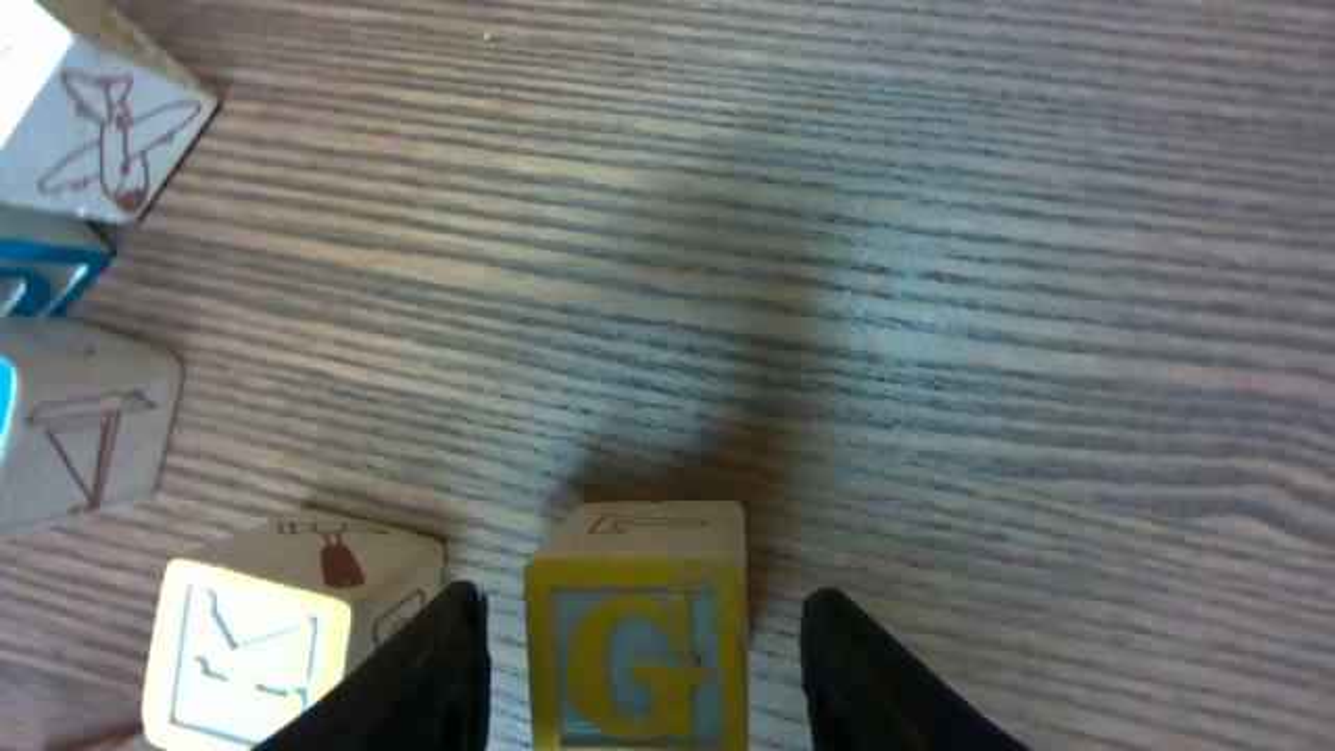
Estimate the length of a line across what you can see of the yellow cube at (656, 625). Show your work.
Physical size ~ 2.8 cm
Edge pixels: (528, 625), (747, 625)
Apparent size = 747 - 528 = 219 px
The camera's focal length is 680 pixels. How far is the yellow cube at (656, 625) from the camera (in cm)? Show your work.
Depth = focal length * physical size / apparent size = 680 * 2.8 / 219 = 8.7 cm
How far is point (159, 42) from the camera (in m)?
0.129
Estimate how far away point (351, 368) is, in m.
0.127
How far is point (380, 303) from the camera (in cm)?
12.5
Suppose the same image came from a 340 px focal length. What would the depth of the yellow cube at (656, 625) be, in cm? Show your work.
Depth = focal length * physical size / apparent size = 340 * 2.8 / 219 = 4.3 cm
